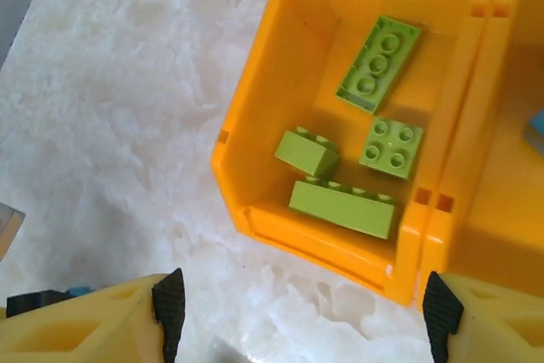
1. If the photo is trimmed a little at a time from the bottom, which of the long lime brick seen at (354, 208) or the lime green brick seen at (392, 146) gets cut off first?
The long lime brick.
2. Reading the photo as a north-up map, which of the lime green brick seen at (392, 146) or the long lime brick seen at (354, 208) would you reach first when walking in from its southern edge?
The long lime brick.
3. From the wrist camera's view, which side of the lime green brick seen at (392, 146) faces away from the gripper: right or left?
Right.
